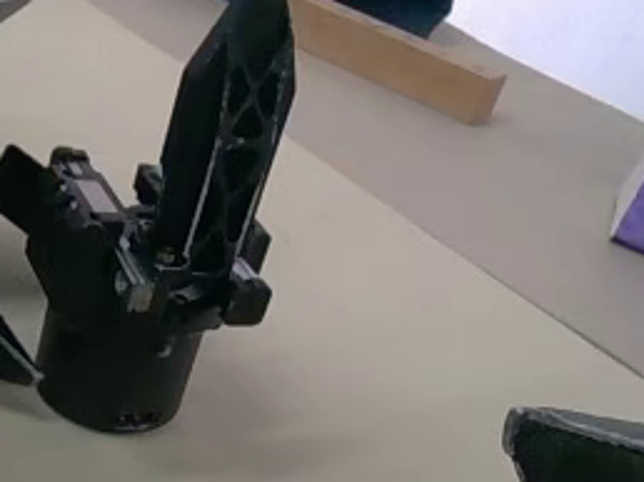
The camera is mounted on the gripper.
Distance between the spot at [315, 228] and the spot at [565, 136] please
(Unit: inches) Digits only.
12.9

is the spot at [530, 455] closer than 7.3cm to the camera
No.

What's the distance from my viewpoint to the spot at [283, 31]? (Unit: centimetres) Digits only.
23.8

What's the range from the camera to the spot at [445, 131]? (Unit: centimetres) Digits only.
65.2

